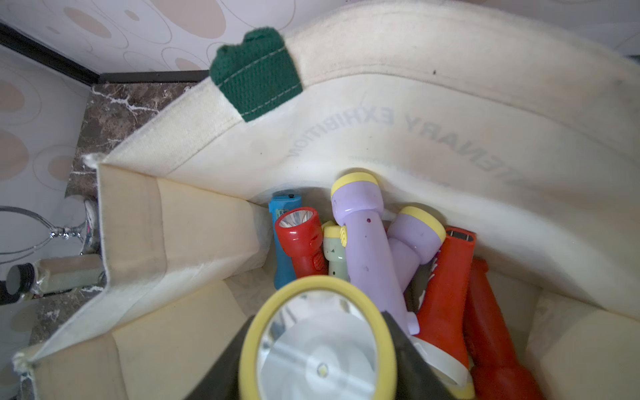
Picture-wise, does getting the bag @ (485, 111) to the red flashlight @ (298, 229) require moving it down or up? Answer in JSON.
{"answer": "down"}
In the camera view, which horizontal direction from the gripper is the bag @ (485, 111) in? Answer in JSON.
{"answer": "right"}
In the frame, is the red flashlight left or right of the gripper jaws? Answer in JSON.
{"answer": "left"}
